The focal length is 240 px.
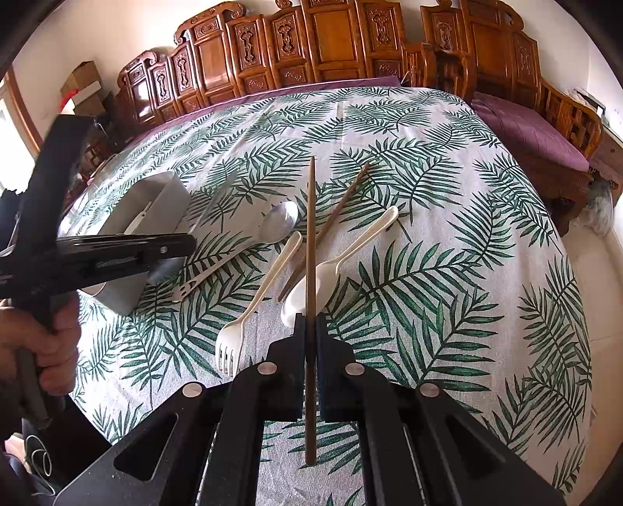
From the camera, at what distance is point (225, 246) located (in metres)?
0.254

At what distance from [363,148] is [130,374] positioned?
0.415 meters

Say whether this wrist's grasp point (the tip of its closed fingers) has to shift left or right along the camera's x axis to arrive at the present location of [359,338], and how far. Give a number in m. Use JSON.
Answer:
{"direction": "right", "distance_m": 0.037}

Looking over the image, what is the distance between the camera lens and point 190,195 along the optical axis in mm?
335

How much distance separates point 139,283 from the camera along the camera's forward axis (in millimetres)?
236

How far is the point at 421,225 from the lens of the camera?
0.729ft

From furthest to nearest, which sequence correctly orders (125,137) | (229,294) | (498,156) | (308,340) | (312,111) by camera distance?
1. (125,137)
2. (312,111)
3. (498,156)
4. (229,294)
5. (308,340)

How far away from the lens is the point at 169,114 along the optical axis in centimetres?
122.8

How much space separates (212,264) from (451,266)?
0.238 meters

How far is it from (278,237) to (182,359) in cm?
15.3

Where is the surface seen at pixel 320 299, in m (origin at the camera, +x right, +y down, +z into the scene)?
(0.008, 0.029, 0.184)

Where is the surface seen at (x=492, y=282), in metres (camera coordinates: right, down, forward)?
(0.166, 0.018, 0.172)

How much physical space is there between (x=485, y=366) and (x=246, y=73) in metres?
1.511

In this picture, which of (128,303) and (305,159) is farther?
(305,159)

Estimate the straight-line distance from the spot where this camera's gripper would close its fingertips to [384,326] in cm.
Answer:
7.3

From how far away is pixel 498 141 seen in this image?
0.294 metres

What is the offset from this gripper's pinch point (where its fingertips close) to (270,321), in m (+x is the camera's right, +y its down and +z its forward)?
(-0.034, 0.012, 0.066)

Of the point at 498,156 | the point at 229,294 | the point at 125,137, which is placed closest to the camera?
the point at 229,294

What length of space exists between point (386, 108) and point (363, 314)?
0.437 m

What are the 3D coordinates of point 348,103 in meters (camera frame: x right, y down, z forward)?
(0.085, -0.352, 0.441)

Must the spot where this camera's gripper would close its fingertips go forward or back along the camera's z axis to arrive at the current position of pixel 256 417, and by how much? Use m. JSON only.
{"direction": "back", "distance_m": 0.071}

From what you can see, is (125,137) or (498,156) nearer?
(498,156)

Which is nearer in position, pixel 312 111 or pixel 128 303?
pixel 128 303

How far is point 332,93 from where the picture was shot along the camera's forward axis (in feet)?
1.630

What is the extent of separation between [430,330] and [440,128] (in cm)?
36.5

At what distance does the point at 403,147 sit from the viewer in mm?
306

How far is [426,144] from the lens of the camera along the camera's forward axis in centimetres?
30.4
